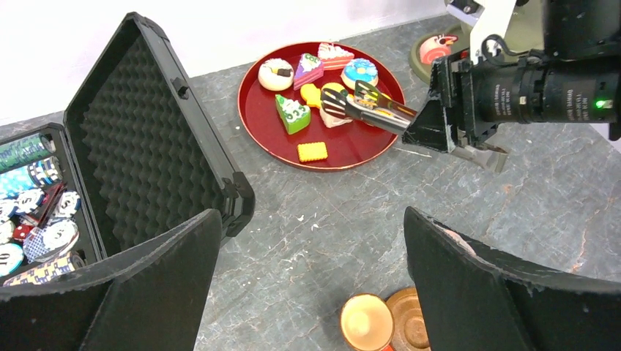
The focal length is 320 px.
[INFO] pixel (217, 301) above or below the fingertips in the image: below
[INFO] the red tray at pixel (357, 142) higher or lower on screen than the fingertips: higher
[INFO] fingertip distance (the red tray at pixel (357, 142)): 42 centimeters
